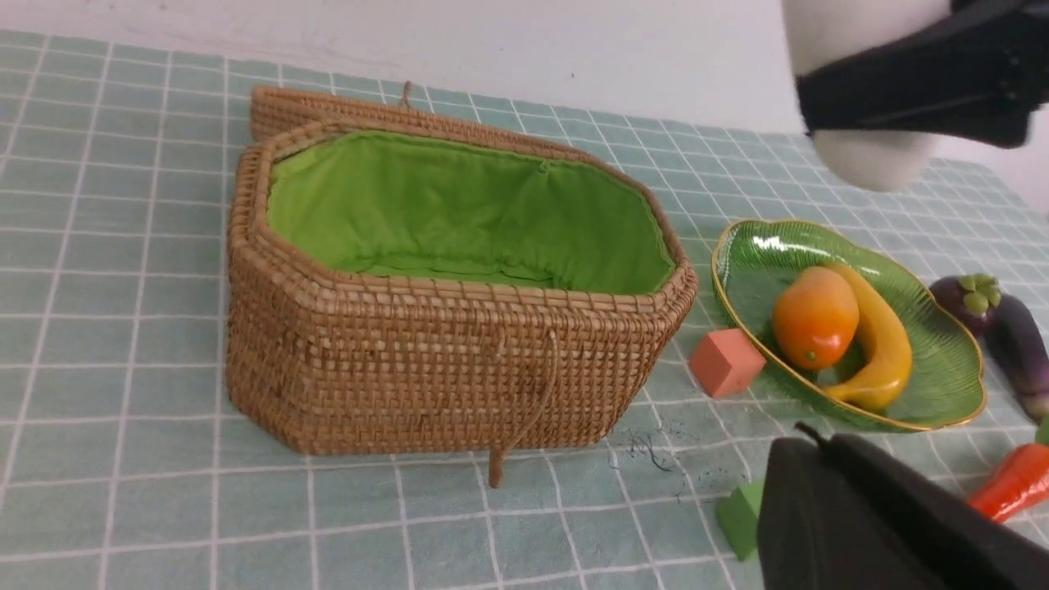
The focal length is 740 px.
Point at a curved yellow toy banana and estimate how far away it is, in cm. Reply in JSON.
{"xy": [875, 386], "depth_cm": 57.3}
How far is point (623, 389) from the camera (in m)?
0.46
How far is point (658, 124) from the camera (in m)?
0.92
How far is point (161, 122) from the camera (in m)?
0.63
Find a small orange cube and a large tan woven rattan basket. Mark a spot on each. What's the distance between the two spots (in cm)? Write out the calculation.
Small orange cube: at (726, 363), depth ≈ 55.1 cm
Large tan woven rattan basket: at (383, 363), depth ≈ 38.0 cm
Offset across the image ≈ 22.1 cm
Depth offset = 55.1 - 38.0 = 17.1 cm
Total distance = √(offset across the image² + depth offset²) = √(22.1² + 17.1²) = 27.9 cm
